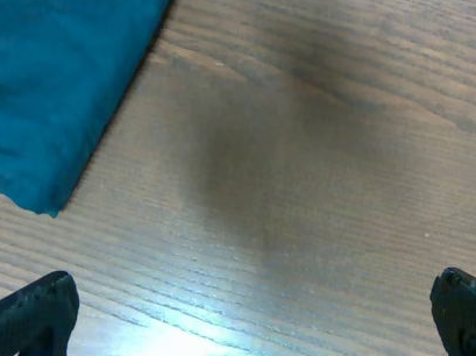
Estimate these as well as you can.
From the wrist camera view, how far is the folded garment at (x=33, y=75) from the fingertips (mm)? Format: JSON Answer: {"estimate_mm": 210}
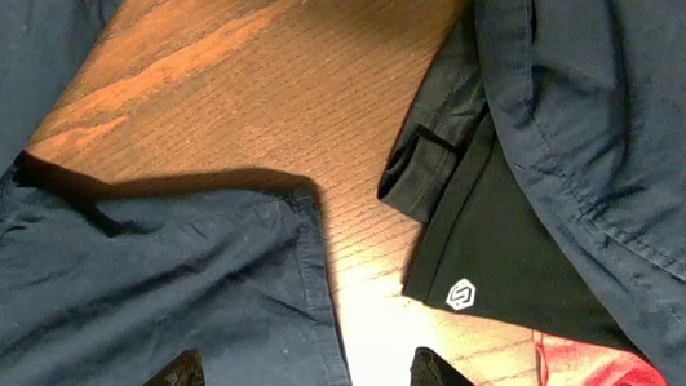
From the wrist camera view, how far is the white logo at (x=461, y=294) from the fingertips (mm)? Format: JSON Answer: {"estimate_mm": 176}
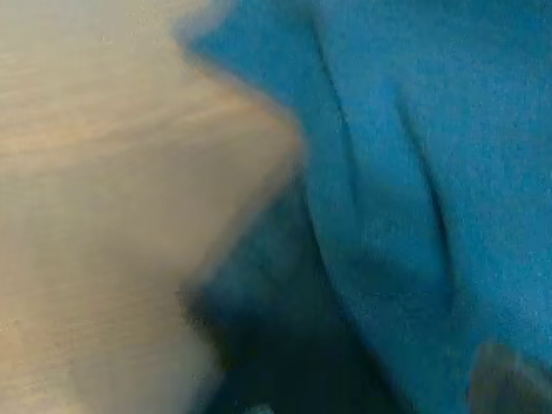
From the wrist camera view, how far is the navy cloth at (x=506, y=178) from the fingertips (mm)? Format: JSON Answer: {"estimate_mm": 210}
